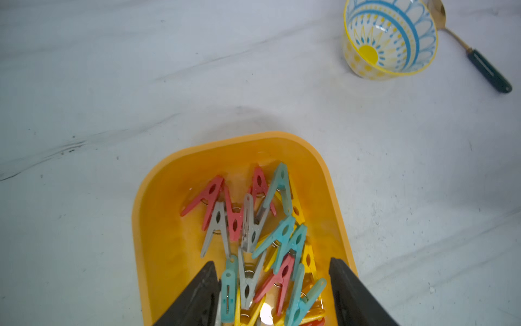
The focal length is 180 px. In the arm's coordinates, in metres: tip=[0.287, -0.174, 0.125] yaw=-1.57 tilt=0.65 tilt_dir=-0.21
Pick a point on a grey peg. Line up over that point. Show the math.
Grey peg: pixel (218, 221)
Going straight down, the gripper lands at: (253, 233)
Gap right in the picture ~ -0.036 m
Gap up in the picture ~ 0.010 m
Picture right, in the arm's axes = (cos(yaw), sin(yaw)) = (cos(-1.57), sin(-1.57)) = (0.001, -1.000)
Picture up, in the arm's axes = (-sin(yaw), cos(yaw)) = (1.000, 0.001)
Move = gap right * picture right + gap up * picture up = -0.036 * (0.001, -1.000) + 0.010 * (1.000, 0.001) = (0.010, 0.036) m
Goal = tip + move = (0.287, -0.174) + (0.010, 0.036) = (0.297, -0.138) m
Distance to move = sqrt(0.010**2 + 0.036**2) = 0.037 m
Lined up to begin with (within 0.02 m)? 0.037 >= 0.02, so no
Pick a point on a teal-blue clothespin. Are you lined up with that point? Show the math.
Teal-blue clothespin: pixel (299, 307)
Going straight down, the gripper lands at: (253, 233)
Gap right in the picture ~ 0.046 m
Gap up in the picture ~ -0.067 m
Picture right, in the arm's axes = (cos(yaw), sin(yaw)) = (cos(-1.57), sin(-1.57)) = (0.001, -1.000)
Picture up, in the arm's axes = (-sin(yaw), cos(yaw)) = (1.000, 0.001)
Move = gap right * picture right + gap up * picture up = 0.046 * (0.001, -1.000) + (-0.067) * (1.000, 0.001) = (-0.067, -0.046) m
Goal = tip + move = (0.287, -0.174) + (-0.067, -0.046) = (0.220, -0.220) m
Distance to move = sqrt((-0.067)**2 + (-0.046)**2) = 0.081 m
Lined up (within 0.02 m)? 0.081 >= 0.02, so no
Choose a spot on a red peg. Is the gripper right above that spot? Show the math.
Red peg: pixel (209, 194)
Going straight down, the gripper lands at: (253, 233)
Gap right in the picture ~ -0.046 m
Gap up in the picture ~ 0.036 m
Picture right, in the arm's axes = (cos(yaw), sin(yaw)) = (cos(-1.57), sin(-1.57)) = (0.001, -1.000)
Picture up, in the arm's axes = (-sin(yaw), cos(yaw)) = (1.000, 0.001)
Move = gap right * picture right + gap up * picture up = -0.046 * (0.001, -1.000) + 0.036 * (1.000, 0.001) = (0.036, 0.046) m
Goal = tip + move = (0.287, -0.174) + (0.036, 0.046) = (0.323, -0.128) m
Distance to move = sqrt(0.036**2 + 0.046**2) = 0.058 m
Lined up (within 0.02 m)? 0.058 >= 0.02, so no
